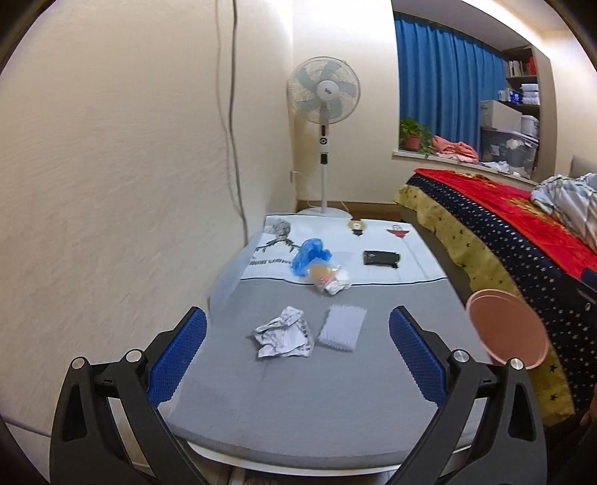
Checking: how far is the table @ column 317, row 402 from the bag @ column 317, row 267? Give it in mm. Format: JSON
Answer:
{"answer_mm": 272}
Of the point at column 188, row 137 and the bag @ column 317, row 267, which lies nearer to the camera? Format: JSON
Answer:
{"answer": "point at column 188, row 137"}
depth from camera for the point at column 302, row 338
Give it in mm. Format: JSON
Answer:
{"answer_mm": 338}
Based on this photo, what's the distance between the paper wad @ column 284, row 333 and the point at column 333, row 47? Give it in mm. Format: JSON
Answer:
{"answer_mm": 1811}
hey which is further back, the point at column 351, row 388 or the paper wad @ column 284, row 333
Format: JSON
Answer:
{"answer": "paper wad @ column 284, row 333"}
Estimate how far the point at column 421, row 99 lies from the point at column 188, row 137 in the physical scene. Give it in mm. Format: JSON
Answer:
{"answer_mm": 2481}
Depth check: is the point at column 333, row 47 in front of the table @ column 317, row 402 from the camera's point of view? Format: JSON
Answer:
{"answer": false}
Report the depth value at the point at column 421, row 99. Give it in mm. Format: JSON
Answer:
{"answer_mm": 1789}
